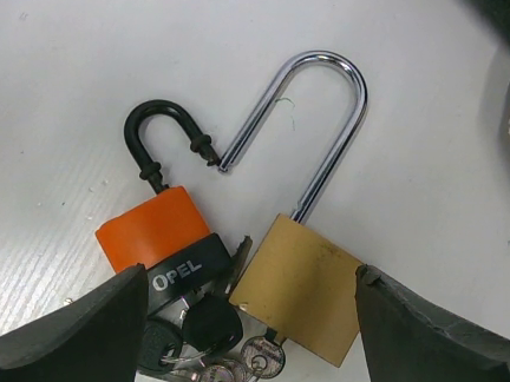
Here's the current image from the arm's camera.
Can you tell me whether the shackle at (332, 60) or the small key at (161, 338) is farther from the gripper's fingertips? shackle
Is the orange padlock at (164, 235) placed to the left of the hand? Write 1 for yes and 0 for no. 1
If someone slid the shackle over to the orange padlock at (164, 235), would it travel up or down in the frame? down
